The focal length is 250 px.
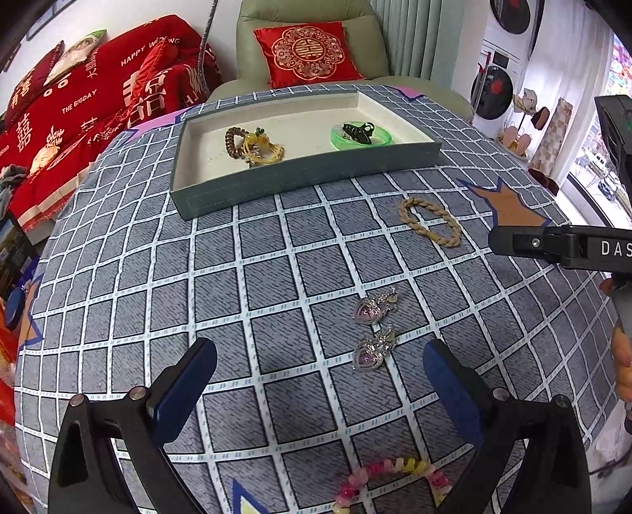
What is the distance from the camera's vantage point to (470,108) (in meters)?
0.691

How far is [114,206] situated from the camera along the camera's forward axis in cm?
22.7

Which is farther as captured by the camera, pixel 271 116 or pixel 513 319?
pixel 271 116

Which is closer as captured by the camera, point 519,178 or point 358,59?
point 519,178

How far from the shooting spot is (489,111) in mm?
1362

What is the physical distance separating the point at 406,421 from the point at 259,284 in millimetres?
126

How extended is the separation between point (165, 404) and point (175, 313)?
0.338 feet

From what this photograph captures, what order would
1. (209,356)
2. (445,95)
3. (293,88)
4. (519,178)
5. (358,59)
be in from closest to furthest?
(209,356), (519,178), (293,88), (445,95), (358,59)

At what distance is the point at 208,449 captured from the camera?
99 mm

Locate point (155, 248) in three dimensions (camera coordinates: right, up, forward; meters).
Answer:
(-0.138, 0.009, 0.184)

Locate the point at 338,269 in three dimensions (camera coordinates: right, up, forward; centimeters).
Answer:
(1.5, -0.9, 17.3)

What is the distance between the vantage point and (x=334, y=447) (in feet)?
0.341

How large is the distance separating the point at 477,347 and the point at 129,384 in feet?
0.770

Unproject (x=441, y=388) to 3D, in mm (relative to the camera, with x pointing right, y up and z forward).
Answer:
(50, -52, 81)

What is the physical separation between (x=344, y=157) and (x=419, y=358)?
0.175 meters

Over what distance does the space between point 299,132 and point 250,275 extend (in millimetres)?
220

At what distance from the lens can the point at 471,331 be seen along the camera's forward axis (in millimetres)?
142

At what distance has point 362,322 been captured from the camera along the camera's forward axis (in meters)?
0.146

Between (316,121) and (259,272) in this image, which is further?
(316,121)

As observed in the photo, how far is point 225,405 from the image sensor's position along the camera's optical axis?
0.116 meters

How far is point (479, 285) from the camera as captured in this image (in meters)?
0.164

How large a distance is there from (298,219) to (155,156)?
0.876 ft

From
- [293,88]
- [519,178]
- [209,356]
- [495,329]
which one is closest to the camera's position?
[209,356]
